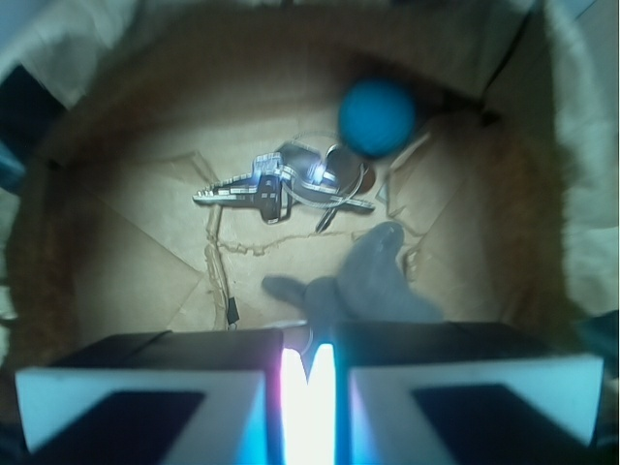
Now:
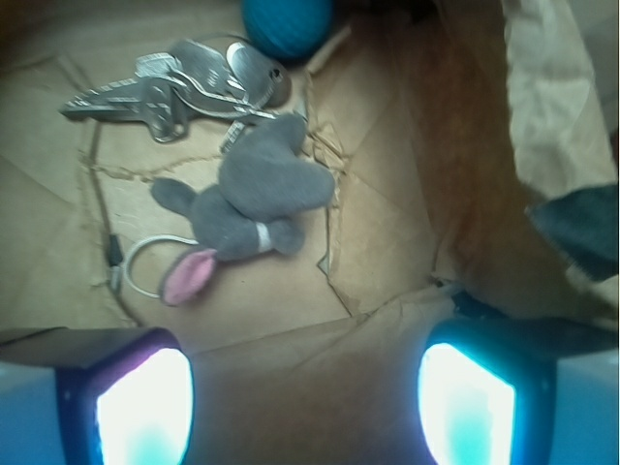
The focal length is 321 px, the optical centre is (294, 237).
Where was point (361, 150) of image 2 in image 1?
[434, 229]
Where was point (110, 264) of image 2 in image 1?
[229, 322]
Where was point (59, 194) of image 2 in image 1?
[190, 264]
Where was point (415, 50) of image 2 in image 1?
[482, 145]
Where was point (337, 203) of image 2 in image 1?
[413, 278]
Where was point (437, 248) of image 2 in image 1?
[500, 316]
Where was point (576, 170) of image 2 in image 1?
[611, 296]
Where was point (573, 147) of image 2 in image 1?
[612, 281]
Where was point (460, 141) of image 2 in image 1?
[522, 224]
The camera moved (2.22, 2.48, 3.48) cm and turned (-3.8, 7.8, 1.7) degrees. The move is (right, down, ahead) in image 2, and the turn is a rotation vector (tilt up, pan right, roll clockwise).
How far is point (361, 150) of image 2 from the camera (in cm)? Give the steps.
Match in image 1: (434, 229)
Lens distortion: small
Without the rotation = (434, 229) rotated by (3.8, -7.8, -1.7) degrees = (384, 205)
Parallax in y = 205 − 150 = 55 px
Pixels from centre = 205 − 237 = -32 px
Depth = (focal length × move down − pixels from centre × move ahead) ÷ parallax = (321 × 2.48 − (-32) × 3.48) ÷ 55 = (796.08 − (-111.36)) ÷ 55 = 907.44 ÷ 55 = 16.5 cm
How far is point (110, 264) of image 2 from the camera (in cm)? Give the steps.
Match in image 1: (229, 322)
Lens distortion: small
Without the rotation = (229, 322) rotated by (3.8, -7.8, -1.7) degrees = (186, 305)
Parallax in x = 186 − 110 = 76 px
Pixels from centre = 186 − 294 = -108 px
Depth = (focal length × move right − pixels from centre × move ahead) ÷ parallax = (321 × 2.22 − (-108) × 3.48) ÷ 76 = (712.62 − (-375.84)) ÷ 76 = 1088.46 ÷ 76 = 14.3 cm
